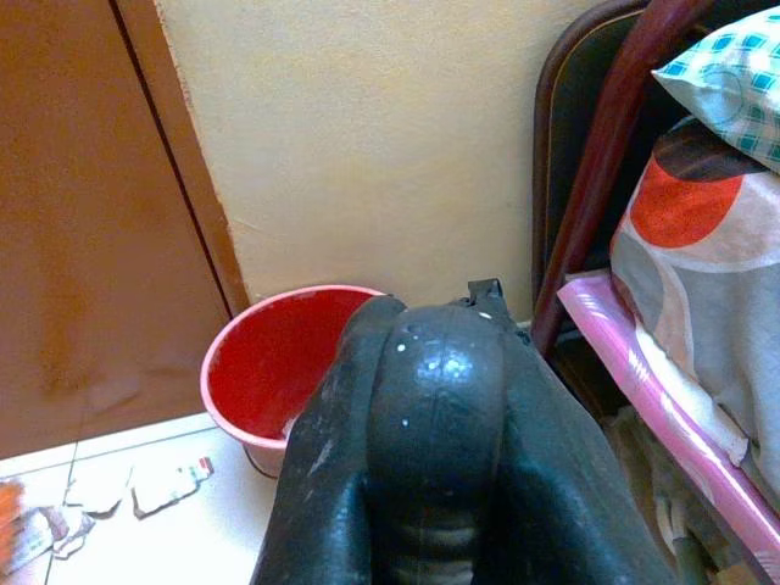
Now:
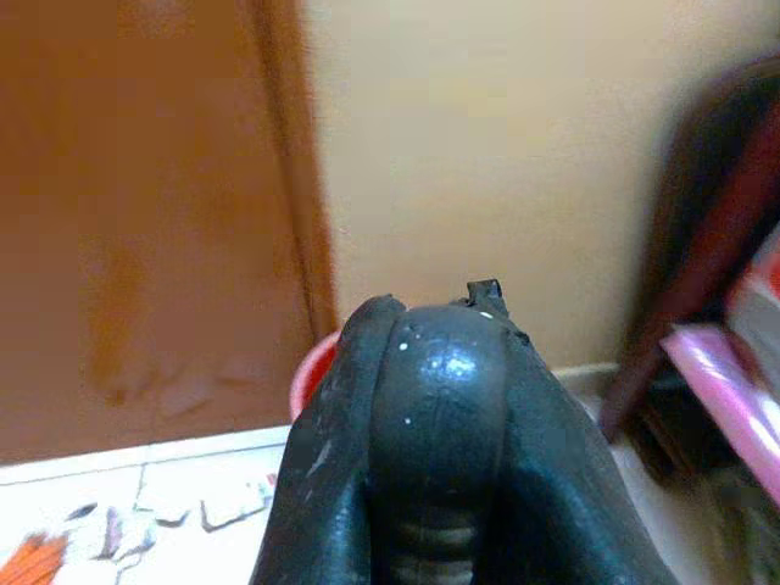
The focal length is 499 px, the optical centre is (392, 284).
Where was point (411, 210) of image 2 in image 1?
[302, 181]
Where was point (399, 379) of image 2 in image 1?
on the gripper
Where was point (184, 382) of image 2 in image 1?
[104, 373]
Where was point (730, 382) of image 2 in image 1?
[613, 321]
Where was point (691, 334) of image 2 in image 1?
[581, 282]
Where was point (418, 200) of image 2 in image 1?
[308, 171]
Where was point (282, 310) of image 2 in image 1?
[191, 292]
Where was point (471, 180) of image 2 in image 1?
[357, 148]
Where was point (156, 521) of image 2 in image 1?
[87, 514]
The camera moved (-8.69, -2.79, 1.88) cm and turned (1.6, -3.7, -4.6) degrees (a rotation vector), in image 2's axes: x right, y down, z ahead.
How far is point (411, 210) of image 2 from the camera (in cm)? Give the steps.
In image 1: (302, 181)
Lens distortion: small
Without the rotation = (302, 181) rotated by (-1.6, 3.7, 4.6) degrees = (343, 191)
Shift in x = 343 - 411 = -68 px
Pixels from centre = 343 - 392 = -49 px
Depth = (focal length · move right - pixels from centre · move ahead) / shift = (499 · (-8.69) - (-49) · 1.88) / (-68) = (-4336.31 - (-92.12)) / (-68) = -4244.19 / (-68) = 62.4 cm
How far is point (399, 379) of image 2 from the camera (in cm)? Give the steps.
In image 1: it moves with the camera, so can't triangulate
Estimated depth ≈ 6.1 cm
